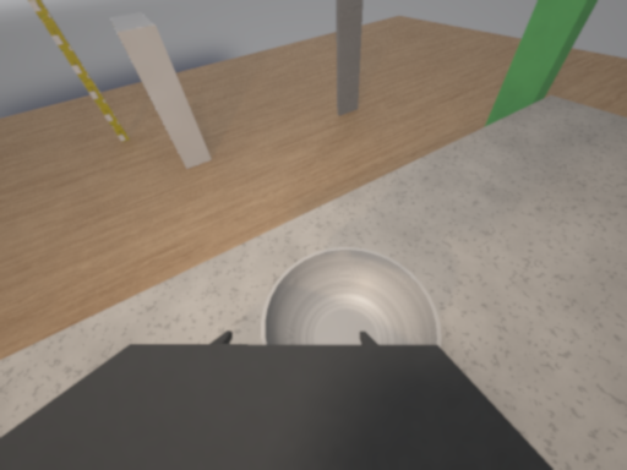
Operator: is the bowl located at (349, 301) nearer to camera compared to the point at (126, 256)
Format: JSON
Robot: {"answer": true}
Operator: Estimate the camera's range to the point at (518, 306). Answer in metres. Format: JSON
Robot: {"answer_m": 0.246}
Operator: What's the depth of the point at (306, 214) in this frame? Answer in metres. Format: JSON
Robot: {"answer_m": 0.345}
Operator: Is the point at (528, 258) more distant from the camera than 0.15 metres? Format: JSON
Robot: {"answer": true}
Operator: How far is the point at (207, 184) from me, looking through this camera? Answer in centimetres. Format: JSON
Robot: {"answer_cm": 197.5}
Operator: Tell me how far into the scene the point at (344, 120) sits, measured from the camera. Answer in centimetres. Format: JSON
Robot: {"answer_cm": 245.5}
